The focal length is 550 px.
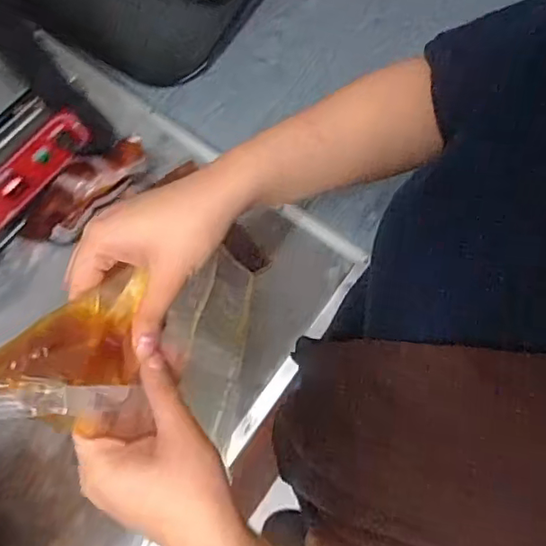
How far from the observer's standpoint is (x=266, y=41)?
694 mm

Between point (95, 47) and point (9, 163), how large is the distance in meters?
0.244

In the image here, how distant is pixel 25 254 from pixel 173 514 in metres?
0.445

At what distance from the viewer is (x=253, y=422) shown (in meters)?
0.570

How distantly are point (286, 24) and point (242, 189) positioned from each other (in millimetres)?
460

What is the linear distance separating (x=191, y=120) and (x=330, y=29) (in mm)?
231

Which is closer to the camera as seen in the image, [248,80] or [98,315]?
[98,315]

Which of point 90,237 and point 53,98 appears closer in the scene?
point 90,237

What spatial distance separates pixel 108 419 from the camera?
1.106ft

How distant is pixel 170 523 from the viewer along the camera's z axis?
326 millimetres

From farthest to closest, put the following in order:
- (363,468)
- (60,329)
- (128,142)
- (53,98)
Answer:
1. (128,142)
2. (53,98)
3. (60,329)
4. (363,468)

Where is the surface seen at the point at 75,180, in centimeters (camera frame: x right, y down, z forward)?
(-20.2, -9.9, 57.2)

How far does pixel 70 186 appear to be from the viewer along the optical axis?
1.879ft

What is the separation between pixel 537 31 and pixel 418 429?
25.5 centimetres

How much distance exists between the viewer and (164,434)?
0.342 m

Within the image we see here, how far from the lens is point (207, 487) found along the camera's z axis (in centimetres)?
33.6

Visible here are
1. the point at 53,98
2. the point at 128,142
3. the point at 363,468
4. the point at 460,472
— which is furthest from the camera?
the point at 128,142

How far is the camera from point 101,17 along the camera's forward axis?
714 mm

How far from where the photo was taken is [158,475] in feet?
1.080

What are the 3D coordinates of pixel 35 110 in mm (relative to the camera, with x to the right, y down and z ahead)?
(-238, -166, 550)

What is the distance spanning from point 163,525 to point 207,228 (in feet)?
0.526

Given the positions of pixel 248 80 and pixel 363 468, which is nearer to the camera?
pixel 363 468

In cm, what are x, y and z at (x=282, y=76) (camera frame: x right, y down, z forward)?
(1.3, -26.1, 69.4)
